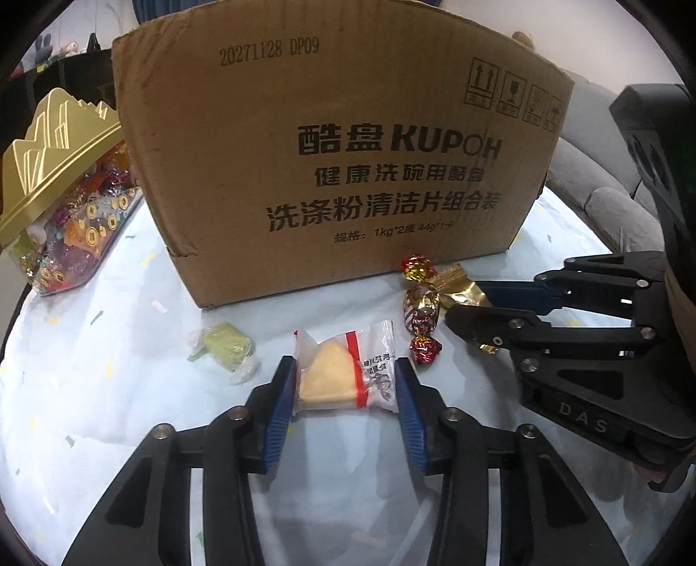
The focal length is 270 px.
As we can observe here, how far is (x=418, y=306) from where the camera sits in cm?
13.2

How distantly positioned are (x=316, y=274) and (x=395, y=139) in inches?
3.18

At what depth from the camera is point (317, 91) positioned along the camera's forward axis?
72 millimetres

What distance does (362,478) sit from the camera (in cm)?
9.3

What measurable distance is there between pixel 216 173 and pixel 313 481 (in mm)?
128

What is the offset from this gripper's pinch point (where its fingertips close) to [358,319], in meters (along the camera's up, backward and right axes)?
(0.022, -0.013, 0.008)

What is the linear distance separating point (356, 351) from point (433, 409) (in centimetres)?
5.1

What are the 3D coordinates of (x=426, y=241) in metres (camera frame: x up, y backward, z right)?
(0.032, -0.150, 0.048)

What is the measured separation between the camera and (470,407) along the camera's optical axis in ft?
0.369

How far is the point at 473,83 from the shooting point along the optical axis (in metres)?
0.077

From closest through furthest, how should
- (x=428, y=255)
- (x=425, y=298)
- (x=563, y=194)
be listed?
(x=425, y=298), (x=428, y=255), (x=563, y=194)

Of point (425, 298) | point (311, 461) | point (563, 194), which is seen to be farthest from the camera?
point (563, 194)

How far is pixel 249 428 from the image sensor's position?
0.234 ft

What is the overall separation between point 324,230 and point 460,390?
0.103 m

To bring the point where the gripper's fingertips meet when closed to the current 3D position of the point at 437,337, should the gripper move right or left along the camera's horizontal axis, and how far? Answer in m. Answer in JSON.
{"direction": "right", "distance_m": 0.050}

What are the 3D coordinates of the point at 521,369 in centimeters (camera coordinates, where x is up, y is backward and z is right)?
(-2.6, -7.8, 6.3)

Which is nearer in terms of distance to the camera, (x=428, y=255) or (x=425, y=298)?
(x=425, y=298)

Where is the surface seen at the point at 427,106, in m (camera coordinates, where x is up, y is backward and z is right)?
(0.076, -0.084, 0.033)

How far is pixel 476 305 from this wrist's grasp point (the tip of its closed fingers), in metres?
0.079

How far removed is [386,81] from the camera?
0.242 feet

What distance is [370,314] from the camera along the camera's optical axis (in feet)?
0.479

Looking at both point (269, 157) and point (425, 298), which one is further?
point (425, 298)

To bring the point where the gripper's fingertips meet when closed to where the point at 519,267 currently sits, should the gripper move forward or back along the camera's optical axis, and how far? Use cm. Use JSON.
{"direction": "forward", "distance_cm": 4.7}

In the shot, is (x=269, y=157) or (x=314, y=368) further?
(x=314, y=368)

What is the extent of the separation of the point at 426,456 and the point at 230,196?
11.3 centimetres

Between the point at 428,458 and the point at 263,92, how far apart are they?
12.3 centimetres

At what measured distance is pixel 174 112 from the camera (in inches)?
2.39
